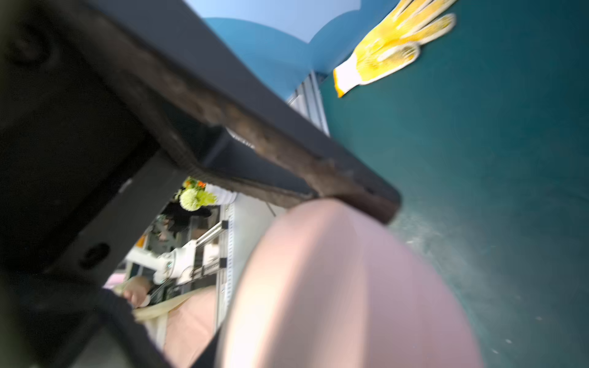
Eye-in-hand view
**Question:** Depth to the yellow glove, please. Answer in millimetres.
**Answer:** approximately 376 millimetres

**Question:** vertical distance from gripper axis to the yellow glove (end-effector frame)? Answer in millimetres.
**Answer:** up by 105 millimetres

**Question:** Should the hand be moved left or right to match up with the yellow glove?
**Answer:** right

